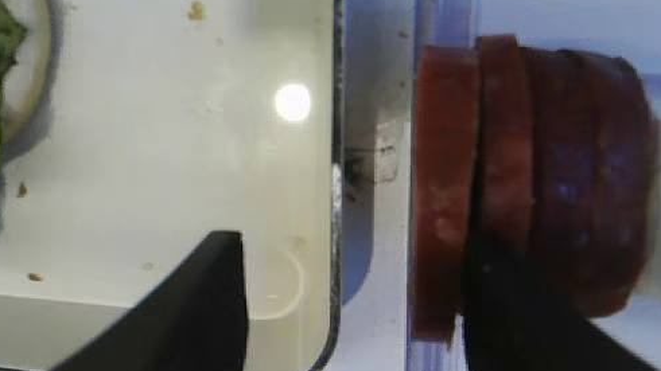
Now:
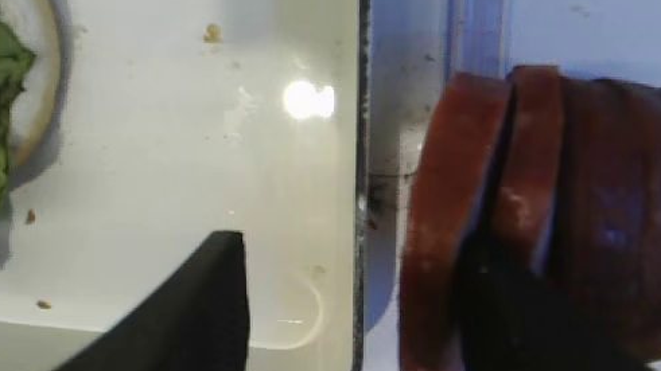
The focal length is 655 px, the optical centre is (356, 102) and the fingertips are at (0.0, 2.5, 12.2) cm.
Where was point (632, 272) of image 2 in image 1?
[582, 224]
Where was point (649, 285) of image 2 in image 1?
[599, 237]
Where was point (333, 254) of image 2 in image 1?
[313, 226]
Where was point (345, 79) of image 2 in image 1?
[321, 54]
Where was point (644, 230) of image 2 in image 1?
[593, 184]
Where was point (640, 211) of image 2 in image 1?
[589, 166]
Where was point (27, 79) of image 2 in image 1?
[19, 53]
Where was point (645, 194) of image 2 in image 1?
[594, 150]
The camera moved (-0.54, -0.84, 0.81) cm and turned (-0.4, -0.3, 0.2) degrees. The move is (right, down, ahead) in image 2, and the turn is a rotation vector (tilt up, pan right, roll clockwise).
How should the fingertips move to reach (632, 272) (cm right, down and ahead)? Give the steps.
In image 1: (582, 224)
Lens distortion: small
With the camera's turn undone = (582, 224) rotated by (0.4, 0.3, -0.2) degrees = (586, 219)
Shift in y = 219 − 272 = -53 px
Pixels from centre = 219 − 102 = 117 px
Depth = (focal length × move down − pixels from centre × move ahead) / shift = (655 × (-0.84) − 117 × 0.81) / (-53) = (-550.2 − 94.77) / (-53) = -644.97 / (-53) = 12.2 cm
Right of the camera = (x − centre x) × depth / focal length = (632 − 356) × 12.2 / 655 = 5.1 cm
Down from the camera = (y − centre y) × depth / focal length = (272 − 102) × 12.2 / 655 = 3.2 cm
Offset = (right, down, depth) − fingertips = (5.1, 3.2, 12.2) − (0.0, 2.5, 12.2) = (5.1, 0.7, 0.0) cm
Between the fingers? no
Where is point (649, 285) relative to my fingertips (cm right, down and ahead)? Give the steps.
In image 1: (599, 237)
Lens distortion: small
With the camera's turn undone = (599, 237) rotated by (0.4, 0.3, -0.2) degrees = (603, 232)
Shift in y = 232 − 285 = -53 px
Pixels from centre = 232 − 102 = 130 px
Depth = (focal length × move down − pixels from centre × move ahead) / shift = (655 × (-0.84) − 130 × 0.81) / (-53) = (-550.2 − 105.3) / (-53) = -655.5 / (-53) = 12.4 cm
Right of the camera = (x − centre x) × depth / focal length = (649 − 356) × 12.4 / 655 = 5.5 cm
Down from the camera = (y − centre y) × depth / focal length = (285 − 102) × 12.4 / 655 = 3.5 cm
Offset = (right, down, depth) − fingertips = (5.5, 3.5, 12.4) − (0.0, 2.5, 12.2) = (5.5, 1.0, 0.2) cm
Between the fingers? no
